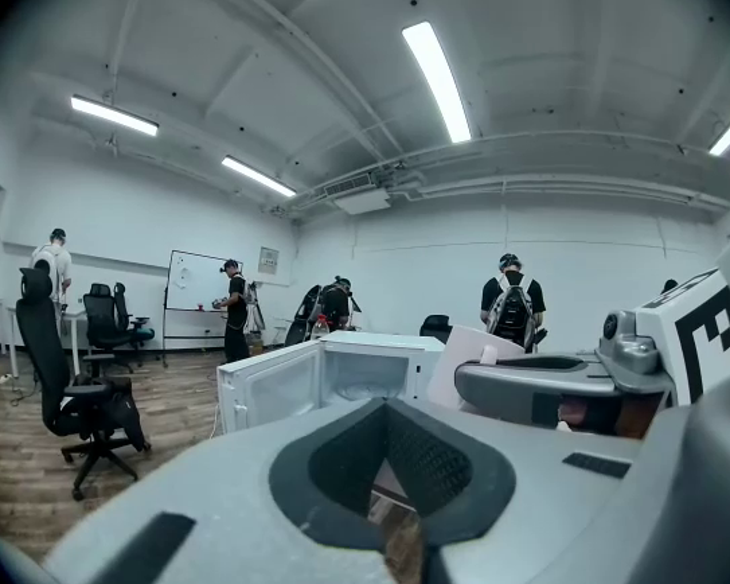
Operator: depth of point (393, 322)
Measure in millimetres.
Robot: 3306 millimetres
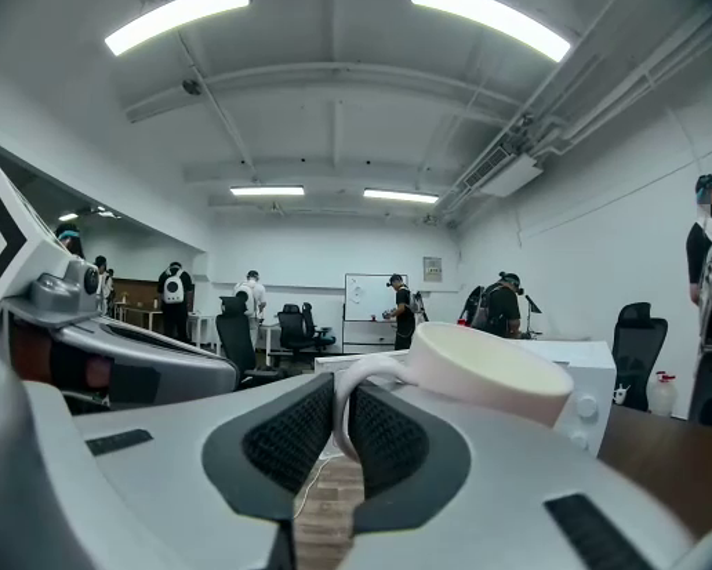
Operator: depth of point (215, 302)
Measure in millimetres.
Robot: 4101 millimetres
